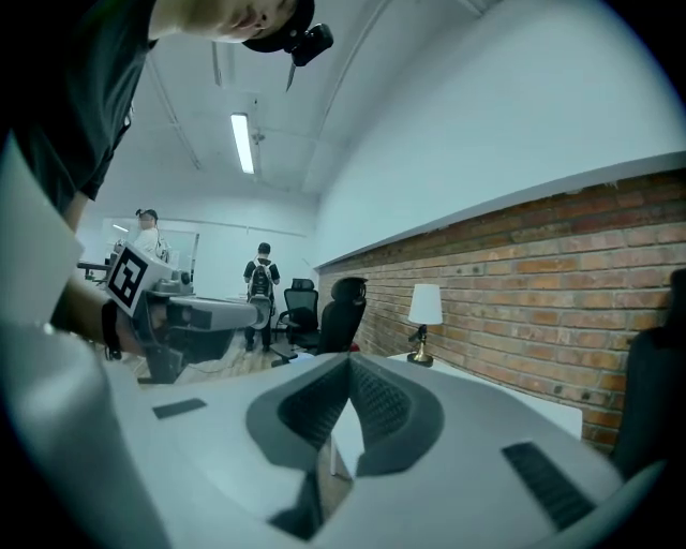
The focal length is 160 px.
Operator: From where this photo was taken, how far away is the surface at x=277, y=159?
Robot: 2.486m
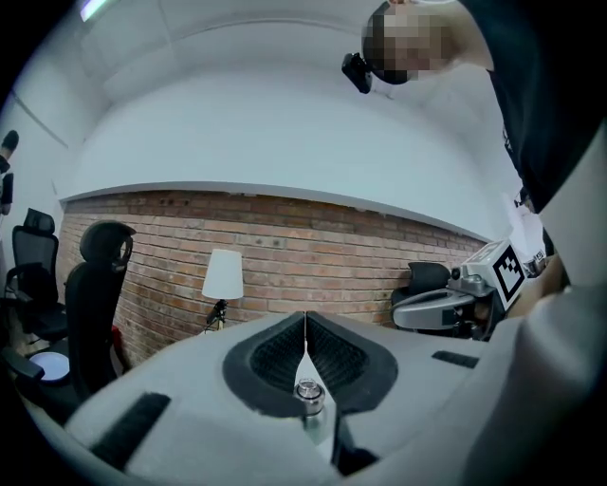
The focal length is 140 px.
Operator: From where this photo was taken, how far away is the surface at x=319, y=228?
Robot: 0.741m
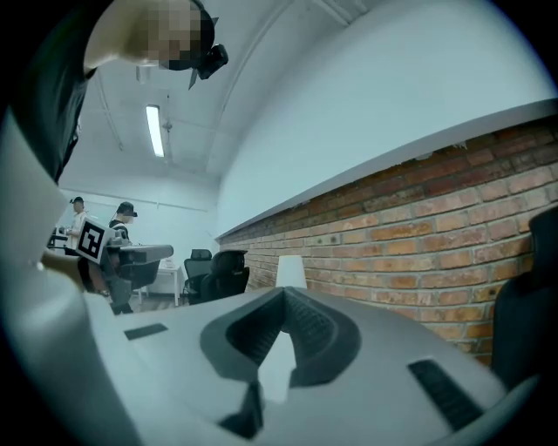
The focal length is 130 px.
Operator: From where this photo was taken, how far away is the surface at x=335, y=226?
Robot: 0.622m
